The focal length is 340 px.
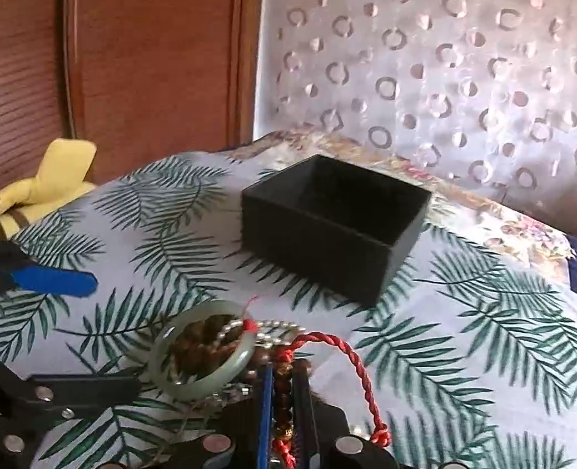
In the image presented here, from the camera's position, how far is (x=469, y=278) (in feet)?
0.956

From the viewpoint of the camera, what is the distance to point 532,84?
4.666 ft

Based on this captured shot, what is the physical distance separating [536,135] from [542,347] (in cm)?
190.8

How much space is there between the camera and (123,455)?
13.8cm

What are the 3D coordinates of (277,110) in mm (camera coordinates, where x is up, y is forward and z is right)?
(880, 2317, -76)

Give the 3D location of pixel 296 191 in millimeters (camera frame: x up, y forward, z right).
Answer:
(44, 347, 8)

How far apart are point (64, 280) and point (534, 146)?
215.3 cm

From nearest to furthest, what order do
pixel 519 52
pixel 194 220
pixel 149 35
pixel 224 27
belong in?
pixel 194 220 < pixel 149 35 < pixel 224 27 < pixel 519 52

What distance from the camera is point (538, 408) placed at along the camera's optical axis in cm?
17.1

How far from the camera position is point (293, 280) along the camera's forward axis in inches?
10.63

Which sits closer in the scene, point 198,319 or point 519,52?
point 198,319

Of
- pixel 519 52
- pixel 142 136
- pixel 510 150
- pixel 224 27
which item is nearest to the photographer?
pixel 142 136

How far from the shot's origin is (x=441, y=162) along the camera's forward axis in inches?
75.69

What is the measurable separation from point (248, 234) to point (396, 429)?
188mm

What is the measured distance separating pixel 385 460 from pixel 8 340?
27.4cm

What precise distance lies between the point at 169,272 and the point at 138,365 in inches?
3.72

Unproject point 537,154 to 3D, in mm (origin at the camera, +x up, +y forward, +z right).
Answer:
(534, 1567, 1423)

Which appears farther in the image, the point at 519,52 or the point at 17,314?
the point at 519,52

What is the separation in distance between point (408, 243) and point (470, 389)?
0.133 metres

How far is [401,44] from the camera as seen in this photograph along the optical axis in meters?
1.730

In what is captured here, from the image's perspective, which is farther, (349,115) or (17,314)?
(349,115)

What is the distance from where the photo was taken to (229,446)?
65 mm

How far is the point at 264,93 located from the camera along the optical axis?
230.5 cm
